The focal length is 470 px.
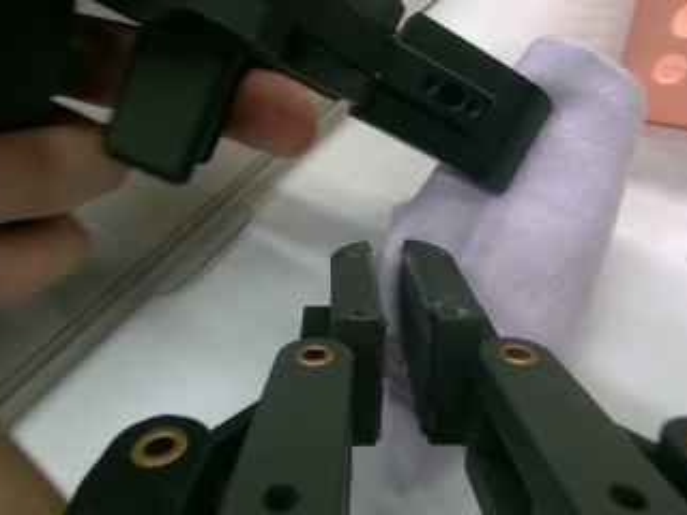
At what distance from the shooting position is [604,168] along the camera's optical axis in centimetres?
9.6

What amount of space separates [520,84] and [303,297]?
85mm

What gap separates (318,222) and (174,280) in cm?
5.1

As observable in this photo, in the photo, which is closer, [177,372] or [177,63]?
[177,63]

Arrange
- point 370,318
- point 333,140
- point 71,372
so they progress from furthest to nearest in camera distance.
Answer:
point 333,140, point 71,372, point 370,318

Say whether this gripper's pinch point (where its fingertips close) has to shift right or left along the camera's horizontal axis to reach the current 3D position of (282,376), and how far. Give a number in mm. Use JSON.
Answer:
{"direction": "left", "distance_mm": 18}

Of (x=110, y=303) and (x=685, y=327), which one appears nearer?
(x=685, y=327)

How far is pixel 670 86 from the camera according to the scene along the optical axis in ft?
0.488

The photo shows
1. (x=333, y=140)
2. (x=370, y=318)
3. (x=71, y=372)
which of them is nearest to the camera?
(x=370, y=318)

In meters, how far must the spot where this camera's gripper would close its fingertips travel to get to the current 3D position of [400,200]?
0.056

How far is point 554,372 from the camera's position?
0.064m

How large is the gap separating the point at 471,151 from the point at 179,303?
4.10 inches

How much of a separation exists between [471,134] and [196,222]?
4.36 inches

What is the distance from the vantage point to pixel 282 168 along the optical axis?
0.587ft

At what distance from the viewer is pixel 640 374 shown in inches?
4.34

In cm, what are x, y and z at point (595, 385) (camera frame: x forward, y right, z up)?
(11.1, 6.1, -3.1)

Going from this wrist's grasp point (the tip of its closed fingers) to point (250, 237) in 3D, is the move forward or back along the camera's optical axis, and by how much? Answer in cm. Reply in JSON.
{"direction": "forward", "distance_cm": 5.0}

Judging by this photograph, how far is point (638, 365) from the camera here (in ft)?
0.366

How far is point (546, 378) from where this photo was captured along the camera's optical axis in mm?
62

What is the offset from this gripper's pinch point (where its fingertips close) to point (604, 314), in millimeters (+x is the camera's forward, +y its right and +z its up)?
(9, 59, -9)

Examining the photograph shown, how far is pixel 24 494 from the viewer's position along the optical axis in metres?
0.118

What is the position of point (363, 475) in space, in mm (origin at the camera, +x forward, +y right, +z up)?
(104, 5, -49)

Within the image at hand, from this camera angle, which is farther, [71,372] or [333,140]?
[333,140]

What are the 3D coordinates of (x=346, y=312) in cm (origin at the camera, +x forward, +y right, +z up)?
(7.5, 0.1, -0.9)

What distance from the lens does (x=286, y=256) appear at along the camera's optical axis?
6.05 inches

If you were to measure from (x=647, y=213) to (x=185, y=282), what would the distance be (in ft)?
0.479

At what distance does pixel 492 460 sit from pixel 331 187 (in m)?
0.121
